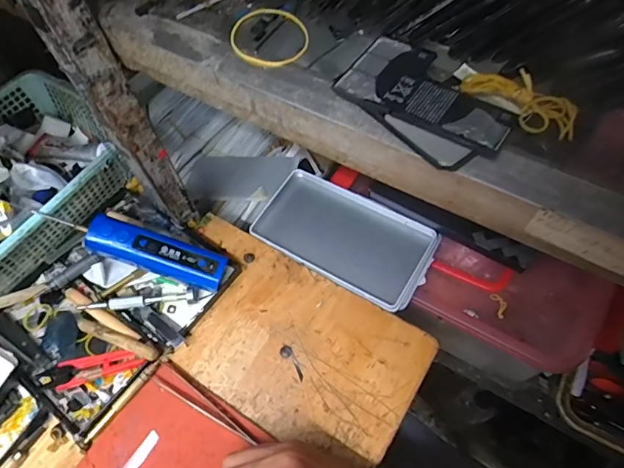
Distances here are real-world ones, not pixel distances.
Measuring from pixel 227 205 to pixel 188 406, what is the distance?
0.912ft

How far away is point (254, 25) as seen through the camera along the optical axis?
297 mm

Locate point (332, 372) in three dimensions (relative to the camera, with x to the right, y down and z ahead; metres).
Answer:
(0.018, 0.123, 0.400)

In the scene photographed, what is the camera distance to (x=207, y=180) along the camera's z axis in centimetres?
62.2

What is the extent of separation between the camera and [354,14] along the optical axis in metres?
0.274

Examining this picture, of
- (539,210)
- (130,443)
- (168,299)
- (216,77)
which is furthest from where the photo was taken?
(168,299)

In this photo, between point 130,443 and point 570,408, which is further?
point 570,408

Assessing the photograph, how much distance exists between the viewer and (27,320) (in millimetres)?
446

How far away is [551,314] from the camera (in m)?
0.434

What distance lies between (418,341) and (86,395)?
301mm

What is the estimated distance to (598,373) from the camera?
51.7 centimetres

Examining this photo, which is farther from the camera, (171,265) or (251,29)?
(171,265)

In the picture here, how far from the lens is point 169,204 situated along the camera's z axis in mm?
459

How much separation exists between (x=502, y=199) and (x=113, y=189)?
42.1 centimetres

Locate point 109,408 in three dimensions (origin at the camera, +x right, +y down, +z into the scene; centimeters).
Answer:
(-17.8, 15.4, 39.5)

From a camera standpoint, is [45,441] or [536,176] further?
[45,441]

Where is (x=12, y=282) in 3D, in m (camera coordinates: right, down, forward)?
(-0.303, 0.049, 0.454)

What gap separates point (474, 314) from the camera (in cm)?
43.9

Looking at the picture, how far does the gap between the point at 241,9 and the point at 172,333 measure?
0.277 m

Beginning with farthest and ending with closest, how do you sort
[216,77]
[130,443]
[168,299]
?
[168,299], [130,443], [216,77]

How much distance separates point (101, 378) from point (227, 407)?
0.398 ft

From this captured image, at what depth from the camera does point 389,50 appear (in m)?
0.258

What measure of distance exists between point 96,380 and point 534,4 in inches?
16.97
